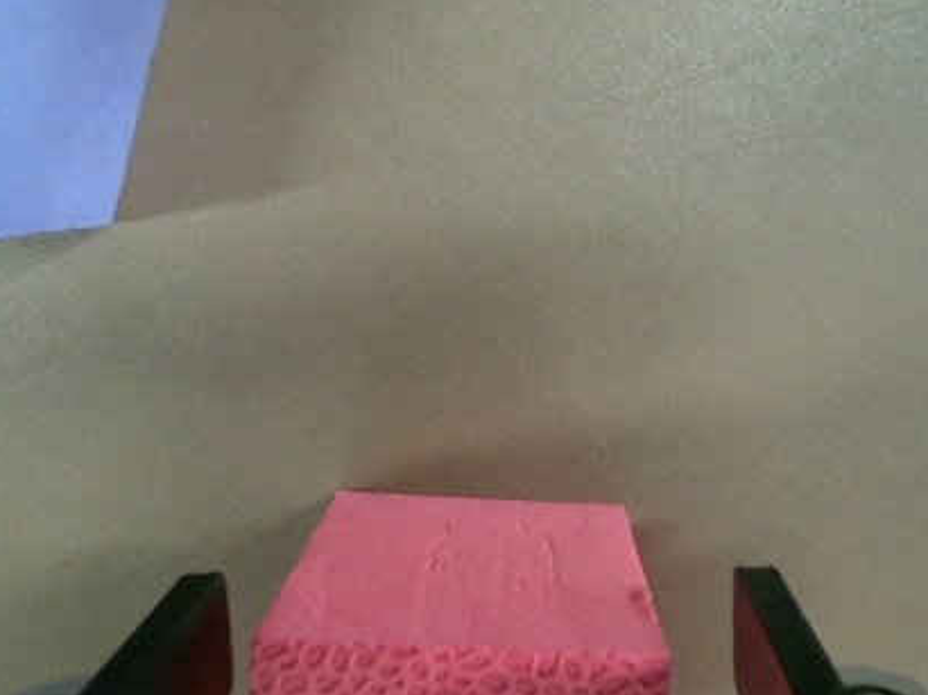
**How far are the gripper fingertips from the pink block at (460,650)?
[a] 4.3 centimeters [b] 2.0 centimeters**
a

